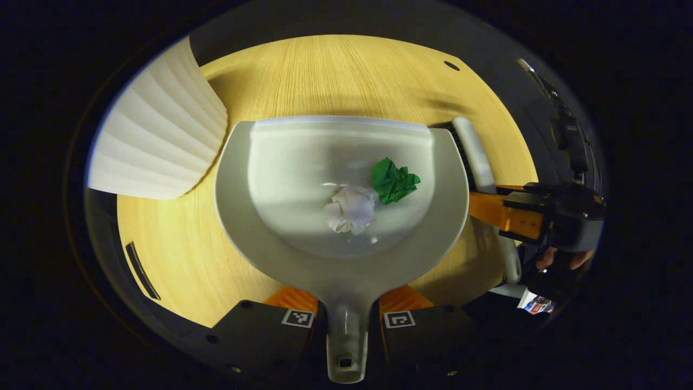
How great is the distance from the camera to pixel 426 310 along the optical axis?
0.063 metres

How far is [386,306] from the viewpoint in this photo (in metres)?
0.077
